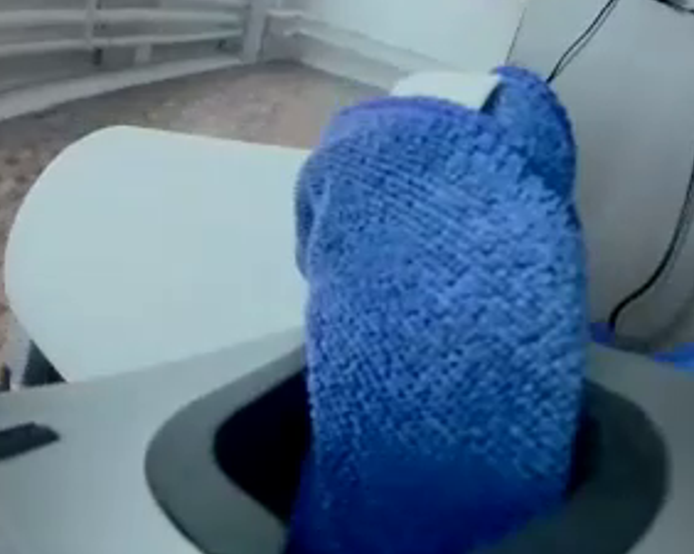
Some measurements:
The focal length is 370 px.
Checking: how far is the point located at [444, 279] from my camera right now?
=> It's about 0.07 m away.
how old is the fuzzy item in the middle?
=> Can't tell from a photo
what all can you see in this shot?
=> Fuzzy blue fabric item, white rounded panel, dark-rimmed opening, black cables, white rails
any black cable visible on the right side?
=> Yes, there is
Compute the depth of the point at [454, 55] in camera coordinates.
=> Somewhere near 3.08 m.
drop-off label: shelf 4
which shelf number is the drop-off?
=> The drop-off is shelf 4.
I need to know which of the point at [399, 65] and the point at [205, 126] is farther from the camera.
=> The point at [399, 65] is the farther one.
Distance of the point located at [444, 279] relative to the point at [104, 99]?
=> Approximately 2.42 m.
